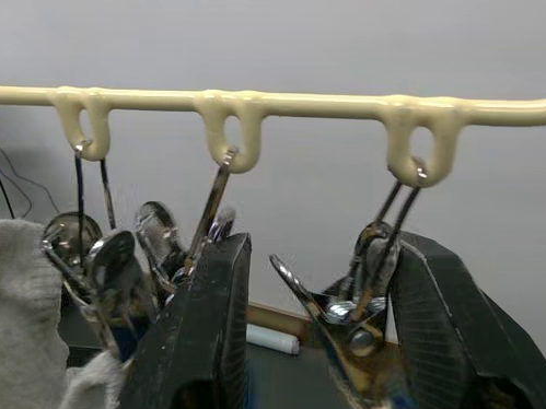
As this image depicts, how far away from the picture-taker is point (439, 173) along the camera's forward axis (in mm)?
107

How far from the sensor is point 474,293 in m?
0.07

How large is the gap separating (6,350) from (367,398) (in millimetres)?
139

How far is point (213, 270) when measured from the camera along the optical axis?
7.9cm

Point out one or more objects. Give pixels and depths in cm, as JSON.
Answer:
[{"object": "end clip", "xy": [350, 323], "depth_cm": 9.6}]

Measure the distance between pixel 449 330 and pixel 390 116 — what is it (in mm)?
47

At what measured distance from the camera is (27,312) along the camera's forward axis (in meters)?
0.17

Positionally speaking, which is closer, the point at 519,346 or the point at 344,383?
the point at 519,346

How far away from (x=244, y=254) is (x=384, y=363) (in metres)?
0.04

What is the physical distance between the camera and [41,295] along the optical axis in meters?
0.17

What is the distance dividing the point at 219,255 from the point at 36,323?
4.91 inches

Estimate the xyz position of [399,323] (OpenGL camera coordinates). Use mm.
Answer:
(27, -25, -90)

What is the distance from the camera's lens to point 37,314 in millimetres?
169

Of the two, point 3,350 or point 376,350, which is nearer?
point 376,350

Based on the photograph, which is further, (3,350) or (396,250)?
(3,350)

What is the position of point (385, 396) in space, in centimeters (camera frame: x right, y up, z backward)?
(2.9, -4.9, -11.0)

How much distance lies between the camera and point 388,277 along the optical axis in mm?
93

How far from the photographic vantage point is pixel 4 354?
6.43 inches
